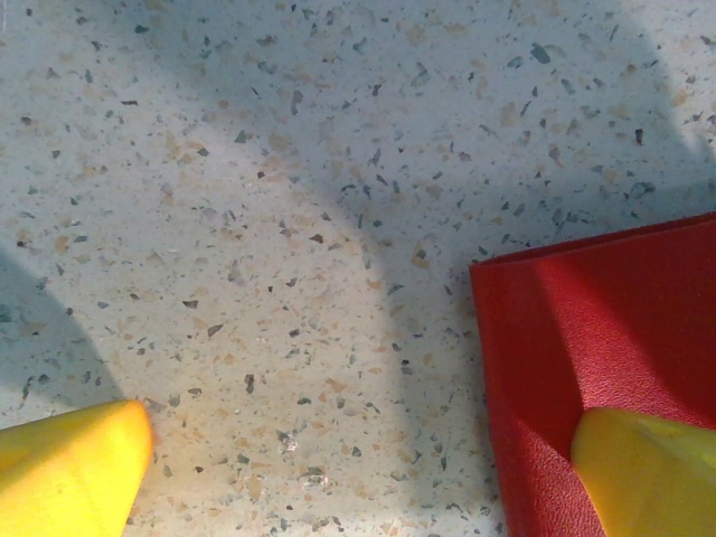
Query: How far do I shift left or right to line up with the glossy red wallet at (600, 321) (centimeters)? Reply in plain English.
Result: Close to 4.8 cm right.
Query: In the wrist image, what vertical offset does the glossy red wallet at (600, 321) have from the end effector's pointing axis (centimeters)? Reply in plain English.
Result: Jog 2.3 cm up.
Query: Along the approach direction, how far is the glossy red wallet at (600, 321) past the fingertips (centimeters)? Reply in plain English.
Result: It's 0.7 cm.
